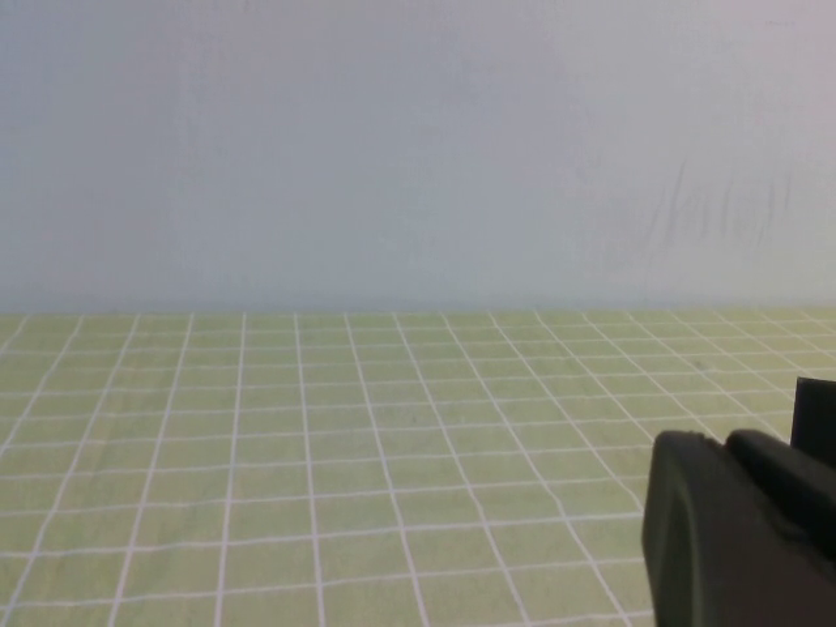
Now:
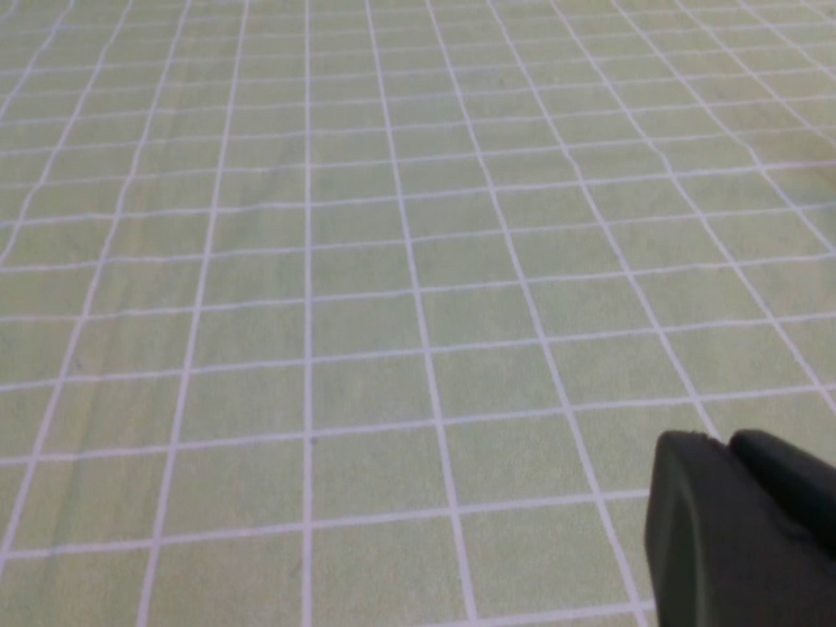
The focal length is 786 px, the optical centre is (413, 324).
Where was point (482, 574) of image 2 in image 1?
out of view
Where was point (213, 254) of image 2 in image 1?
[124, 598]
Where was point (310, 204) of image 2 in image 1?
[226, 543]
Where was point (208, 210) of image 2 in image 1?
[125, 549]
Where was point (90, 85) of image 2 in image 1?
[26, 413]
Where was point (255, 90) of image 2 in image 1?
[185, 422]
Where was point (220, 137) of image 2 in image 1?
[146, 470]
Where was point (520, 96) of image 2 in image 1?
[430, 433]
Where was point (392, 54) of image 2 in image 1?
[317, 388]
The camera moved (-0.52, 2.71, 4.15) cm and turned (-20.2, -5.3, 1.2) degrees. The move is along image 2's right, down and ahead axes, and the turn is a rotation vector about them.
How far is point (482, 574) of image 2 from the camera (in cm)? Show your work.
Same point in image 1: out of view, so can't triangulate
Estimated depth ≈ 25.3 cm
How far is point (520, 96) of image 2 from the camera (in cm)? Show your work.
Same point in image 1: (430, 433)
Lens distortion: small
With the camera's turn undone = (430, 433) rotated by (20.2, 5.3, -1.2) degrees = (504, 151)
Disparity in y = 151 - 96 = 55 px
Pixels from centre = 151 - 324 = -173 px
Depth = (focal length · move down - pixels from centre · move ahead) / disparity = (786 · 2.71 - (-173) · 4.15) / 55 = (2130.06 - (-717.95)) / 55 = 2848.01 / 55 = 51.8 cm
